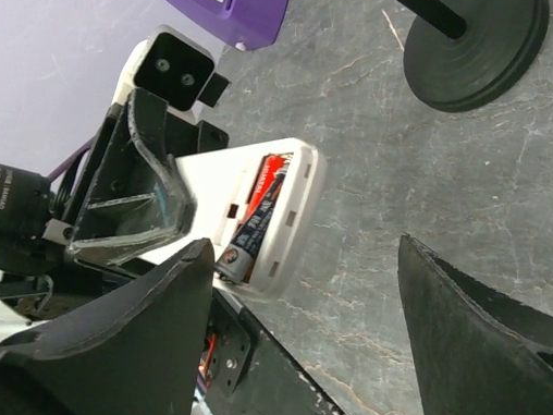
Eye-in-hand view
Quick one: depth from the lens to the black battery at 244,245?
153 mm

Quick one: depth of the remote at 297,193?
148 mm

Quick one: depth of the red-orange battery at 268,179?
161 mm

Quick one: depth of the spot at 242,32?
598 mm

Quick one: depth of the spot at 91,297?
375 mm

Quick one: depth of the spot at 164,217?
197 mm

